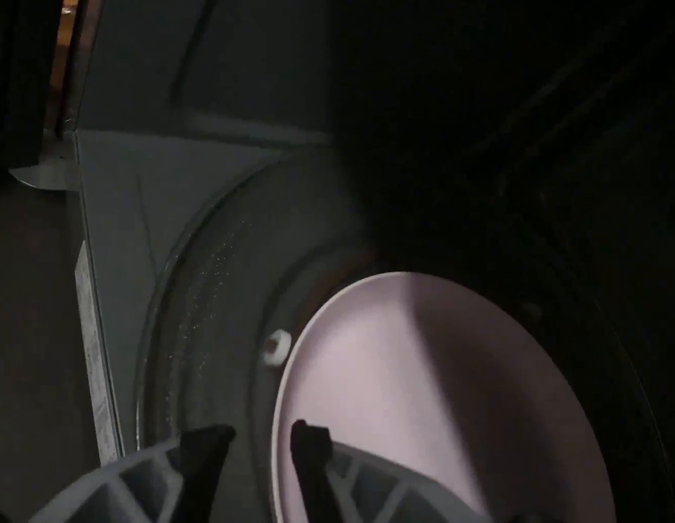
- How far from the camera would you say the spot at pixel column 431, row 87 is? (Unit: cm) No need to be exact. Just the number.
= 29
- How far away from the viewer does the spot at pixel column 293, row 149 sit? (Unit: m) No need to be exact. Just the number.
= 0.28
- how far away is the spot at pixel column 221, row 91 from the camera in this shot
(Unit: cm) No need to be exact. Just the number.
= 23
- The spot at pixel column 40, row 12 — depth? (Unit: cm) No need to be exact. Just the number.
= 17
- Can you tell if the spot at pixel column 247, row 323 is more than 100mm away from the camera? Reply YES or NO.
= YES
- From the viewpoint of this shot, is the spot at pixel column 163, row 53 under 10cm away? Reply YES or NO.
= NO
